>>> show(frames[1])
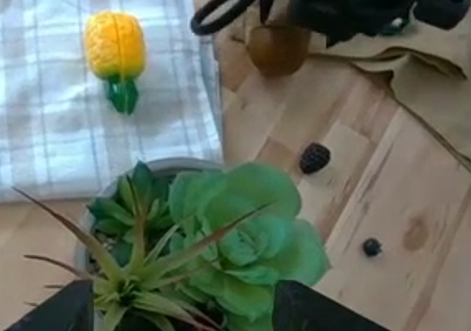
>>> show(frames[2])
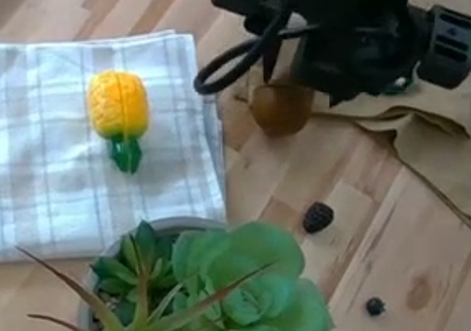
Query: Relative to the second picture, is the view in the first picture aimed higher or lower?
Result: lower
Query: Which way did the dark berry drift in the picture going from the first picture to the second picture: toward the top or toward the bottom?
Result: toward the bottom
